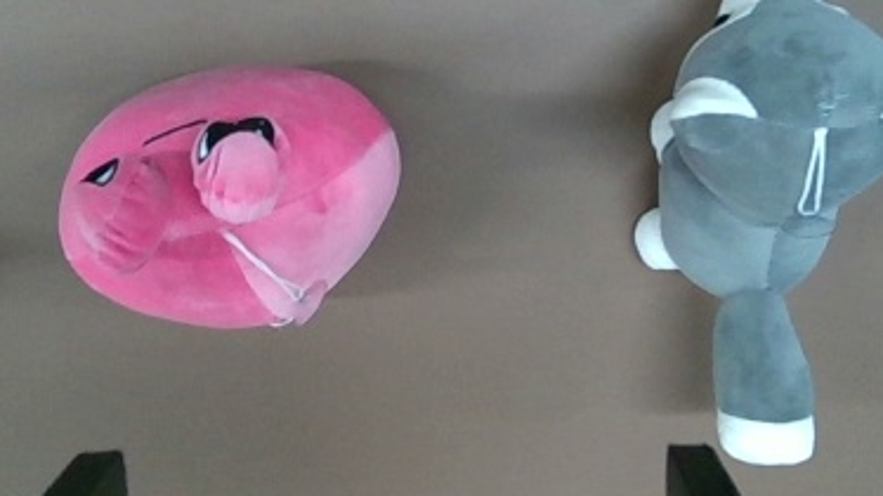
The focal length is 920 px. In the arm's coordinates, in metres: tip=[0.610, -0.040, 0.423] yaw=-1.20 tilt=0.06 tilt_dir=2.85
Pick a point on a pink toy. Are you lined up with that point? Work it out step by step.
Pink toy: pixel (230, 192)
Where the gripper would land: (458, 117)
Error right in the picture ≈ -0.095 m
Error up in the picture ≈ -0.005 m
Picture right, in the arm's axes = (cos(yaw), sin(yaw)) = (cos(-1.20), sin(-1.20)) = (0.362, -0.932)
Picture up, in the arm's axes = (-sin(yaw), cos(yaw)) = (0.932, 0.362)
Move = error right × picture right + error up × picture up = -0.095 × (0.362, -0.932) + (-0.005) × (0.932, 0.362) = (-0.039, 0.087) m
New position = tip + move = (0.610, -0.040) + (-0.039, 0.087) = (0.571, 0.047) m
Length of the move = √((-0.039)² + 0.087²) = 0.095 m
Lined up (within 0.02 m)? 0.095 ≥ 0.02, so no
